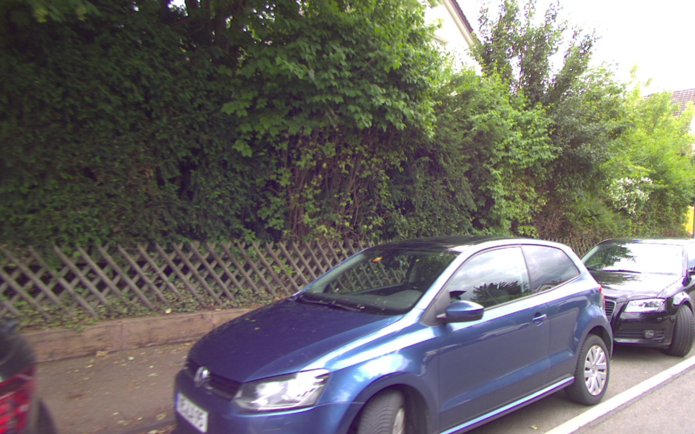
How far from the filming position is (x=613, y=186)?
13.5 m

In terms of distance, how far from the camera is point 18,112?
466cm

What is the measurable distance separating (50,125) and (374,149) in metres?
4.14

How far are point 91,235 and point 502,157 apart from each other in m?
7.24

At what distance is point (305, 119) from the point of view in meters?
6.02

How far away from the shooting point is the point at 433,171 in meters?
8.44

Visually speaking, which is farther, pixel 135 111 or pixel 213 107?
pixel 213 107

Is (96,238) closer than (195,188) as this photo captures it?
Yes

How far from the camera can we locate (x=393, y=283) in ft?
15.1

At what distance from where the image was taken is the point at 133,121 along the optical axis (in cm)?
525

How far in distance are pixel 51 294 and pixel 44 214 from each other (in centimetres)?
77

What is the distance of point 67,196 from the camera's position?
189 inches

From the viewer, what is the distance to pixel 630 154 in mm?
12353

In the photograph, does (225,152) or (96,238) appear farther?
(225,152)

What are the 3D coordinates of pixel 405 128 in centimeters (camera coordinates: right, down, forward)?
(87, -125, 703)

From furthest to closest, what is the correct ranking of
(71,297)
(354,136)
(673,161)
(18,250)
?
(673,161)
(354,136)
(71,297)
(18,250)

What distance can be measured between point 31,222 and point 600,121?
1041 centimetres

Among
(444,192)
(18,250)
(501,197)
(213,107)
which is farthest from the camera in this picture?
(501,197)

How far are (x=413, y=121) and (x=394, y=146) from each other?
743 millimetres

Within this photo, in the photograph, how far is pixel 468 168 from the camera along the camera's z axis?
9.27 meters

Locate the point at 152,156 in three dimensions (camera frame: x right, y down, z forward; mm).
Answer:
(-2159, -647, 5371)

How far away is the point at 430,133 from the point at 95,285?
15.5ft

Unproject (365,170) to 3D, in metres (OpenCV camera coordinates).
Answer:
(0.28, -0.66, 6.95)
